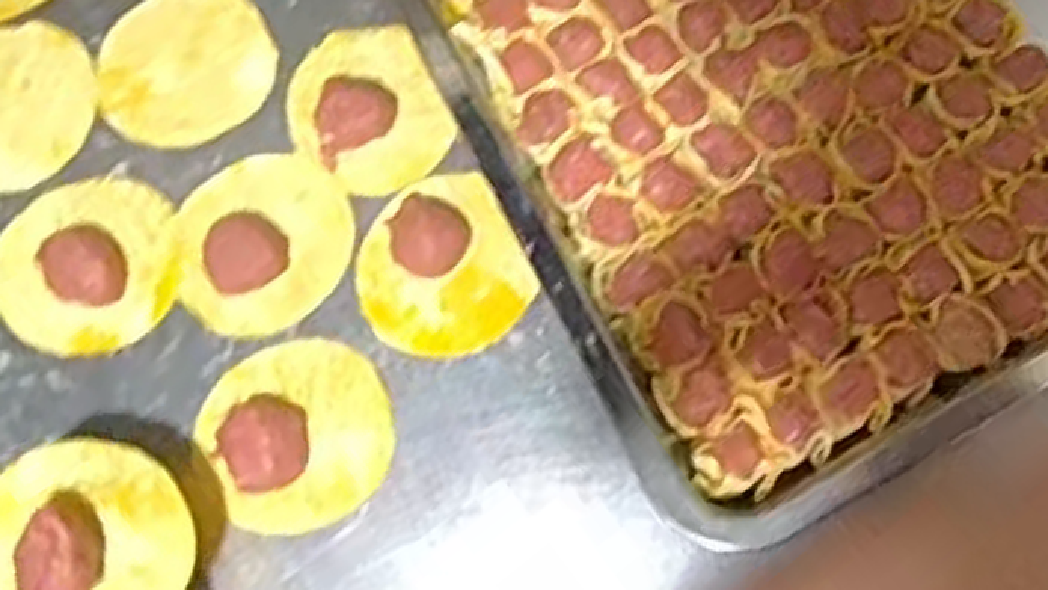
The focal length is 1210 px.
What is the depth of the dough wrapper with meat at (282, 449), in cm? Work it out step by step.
Endpoints: (193, 437), (396, 437)
Real span ~ 8.9 cm
Span in pixels = 396 - 193 = 203 px
Distance from the camera = focal length * real span / span in pixels = 1210 * 8.9 / 203 = 53.0 cm
